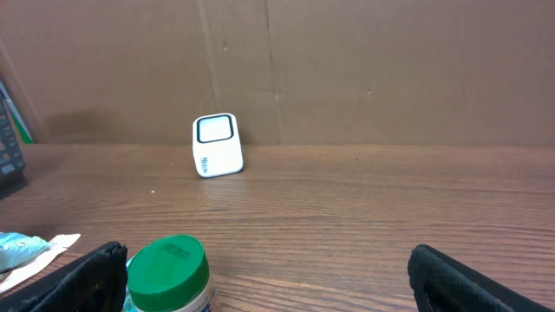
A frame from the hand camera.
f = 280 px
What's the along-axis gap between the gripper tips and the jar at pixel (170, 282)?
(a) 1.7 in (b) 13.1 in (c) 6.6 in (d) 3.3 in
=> (d)
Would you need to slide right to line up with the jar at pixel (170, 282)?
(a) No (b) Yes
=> (a)
